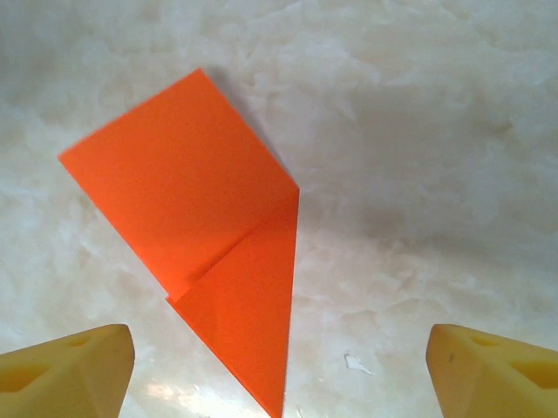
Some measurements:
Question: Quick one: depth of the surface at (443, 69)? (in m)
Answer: Roughly 0.20 metres.

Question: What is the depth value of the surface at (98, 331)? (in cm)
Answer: Roughly 8 centimetres.

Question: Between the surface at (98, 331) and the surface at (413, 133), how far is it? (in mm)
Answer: Roughly 184 millimetres.

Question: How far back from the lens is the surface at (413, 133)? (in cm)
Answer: Roughly 20 centimetres.

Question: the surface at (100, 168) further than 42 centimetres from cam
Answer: No.

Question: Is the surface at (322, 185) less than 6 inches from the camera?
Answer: No.

